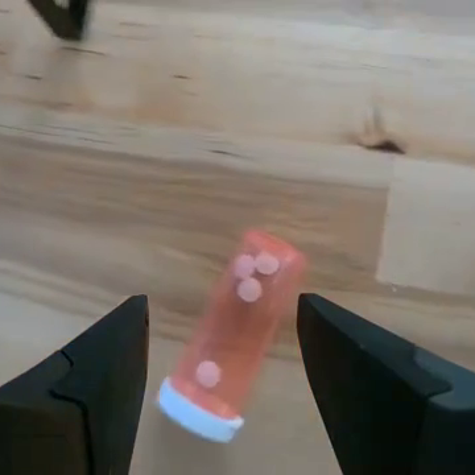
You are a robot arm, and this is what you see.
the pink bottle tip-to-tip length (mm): 71
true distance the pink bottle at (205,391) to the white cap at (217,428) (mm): 13
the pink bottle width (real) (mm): 25
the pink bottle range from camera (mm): 149
